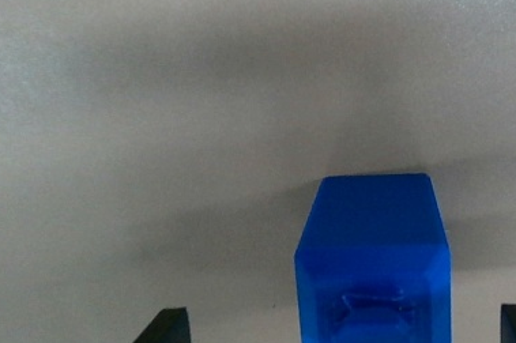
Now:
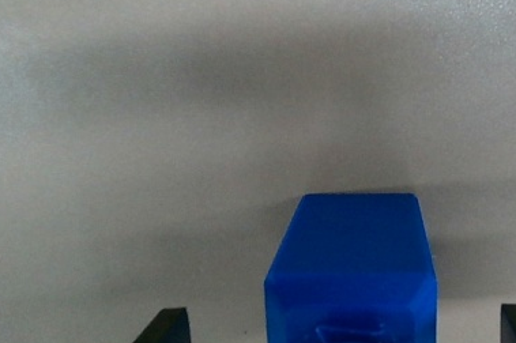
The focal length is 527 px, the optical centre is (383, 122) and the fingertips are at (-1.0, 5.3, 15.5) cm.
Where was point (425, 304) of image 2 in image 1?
[440, 272]
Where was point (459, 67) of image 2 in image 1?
[466, 53]
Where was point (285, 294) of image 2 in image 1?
[312, 267]
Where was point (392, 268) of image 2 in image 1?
[409, 241]
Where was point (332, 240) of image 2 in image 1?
[353, 217]
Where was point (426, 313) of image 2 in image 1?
[441, 281]
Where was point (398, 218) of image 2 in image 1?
[413, 197]
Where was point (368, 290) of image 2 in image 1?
[388, 261]
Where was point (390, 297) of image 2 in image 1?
[408, 267]
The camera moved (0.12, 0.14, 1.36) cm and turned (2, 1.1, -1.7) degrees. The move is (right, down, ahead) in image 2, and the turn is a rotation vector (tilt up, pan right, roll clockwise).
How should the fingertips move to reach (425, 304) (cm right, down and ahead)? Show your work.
In image 1: (440, 272)
Lens distortion: small
With the camera's turn undone = (440, 272) rotated by (-2, -1.1, 1.7) degrees = (426, 293)
Disparity in y = 293 - 304 = -11 px
Pixels from centre = 293 - 122 = 171 px
Depth = (focal length · move down - pixels from centre · move ahead) / disparity = (527 · 0.14 - 171 · 1.36) / (-11) = (73.78 - 232.56) / (-11) = -158.78 / (-11) = 14.4 cm
Right of the camera = (x - centre x) · depth / focal length = (425 - 383) · 14.4 / 527 = 1.1 cm
Down from the camera = (y - centre y) · depth / focal length = (304 - 122) · 14.4 / 527 = 5.0 cm
From the fingertips = (right, down, depth) - fingertips = (1.1, 5.0, 14.4) - (-1.0, 5.3, 15.5) = (2.1, -0.3, -1.1) cm
Would closing now pinch that exact spot? maybe
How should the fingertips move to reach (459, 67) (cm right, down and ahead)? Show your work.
In image 1: (466, 53)
Lens distortion: small
With the camera's turn undone = (466, 53) rotated by (-2, -1.1, 1.7) degrees = (457, 74)
Disparity in y = 74 - 67 = 7 px, too small to triangulate
Estimated depth ≈ 19.6 cm
Right of the camera = (x - centre x) · depth / focal length = (459 - 383) · 19.6 / 527 = 2.8 cm
Down from the camera = (y - centre y) · depth / focal length = (67 - 122) · 19.6 / 527 = -2.0 cm
From the fingertips = (right, down, depth) - fingertips = (2.8, -2.0, 19.6) - (-1.0, 5.3, 15.5) = (3.8, -7.3, 4.1) cm
Would closing now pinch that exact spot? no
